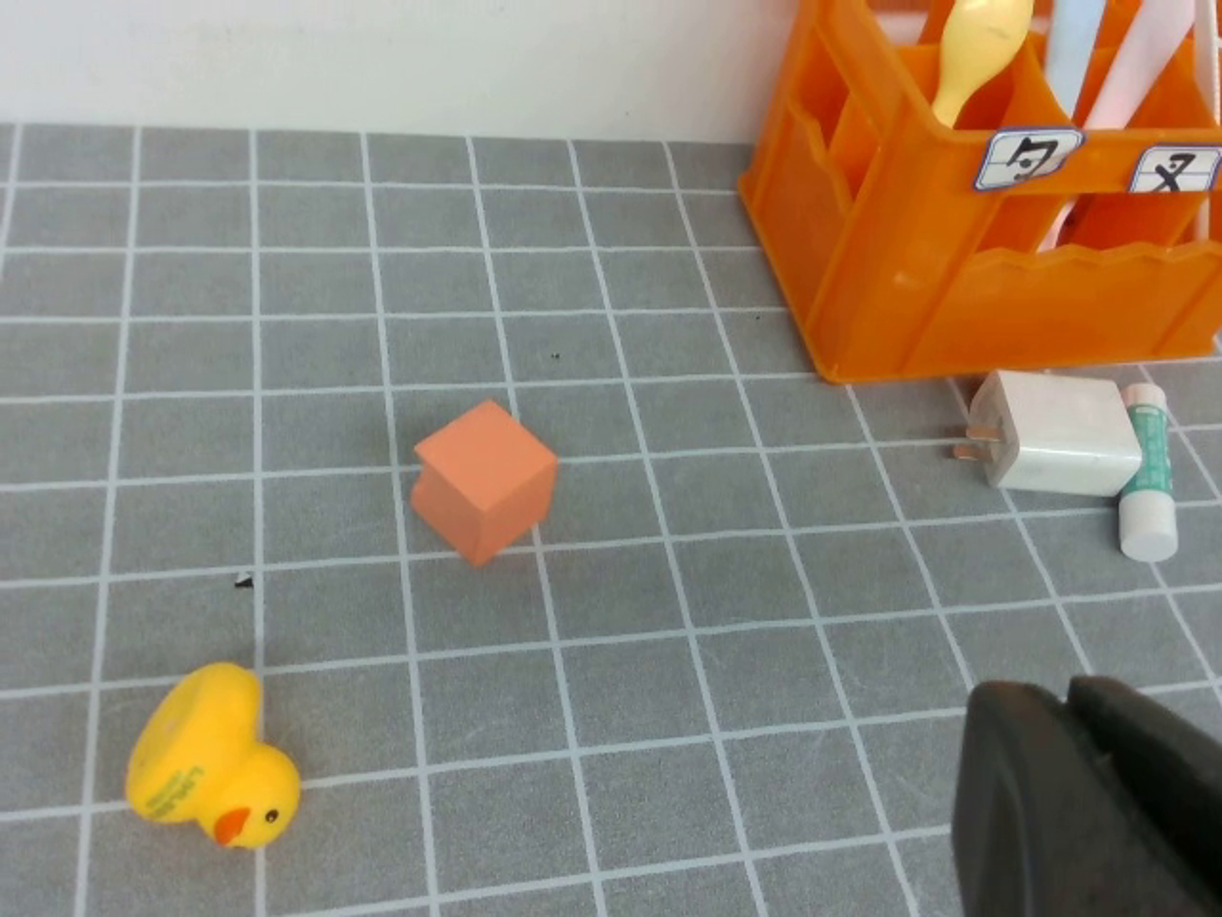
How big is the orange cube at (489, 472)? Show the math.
Actual size ~ 4.9 cm
Opposite edges: (434, 528), (530, 432)
Apparent size = sqrt((530 - 434)**2 + (528 - 432)**2) = 136 px
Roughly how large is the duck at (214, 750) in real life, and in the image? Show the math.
Actual size ~ 4.6 cm
Opposite edges: (146, 727), (298, 780)
Apparent size = sqrt((298 - 146)**2 + (780 - 727)**2) = 161 px
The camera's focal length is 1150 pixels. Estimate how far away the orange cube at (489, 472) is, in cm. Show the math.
Distance = focal length * actual size / apparent size = 1150 * 4.9 / 136 = 41.4 cm
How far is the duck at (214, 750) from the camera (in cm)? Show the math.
Distance = focal length * actual size / apparent size = 1150 * 4.6 / 161 = 32.9 cm
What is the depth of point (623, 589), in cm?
41.6
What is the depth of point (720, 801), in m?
0.37
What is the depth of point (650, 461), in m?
0.45
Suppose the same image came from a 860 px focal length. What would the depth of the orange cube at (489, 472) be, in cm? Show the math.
Distance = focal length * actual size / apparent size = 860 * 4.9 / 136 = 31.0 cm
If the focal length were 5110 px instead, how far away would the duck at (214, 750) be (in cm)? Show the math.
Distance = focal length * actual size / apparent size = 5110 * 4.6 / 161 = 146.0 cm
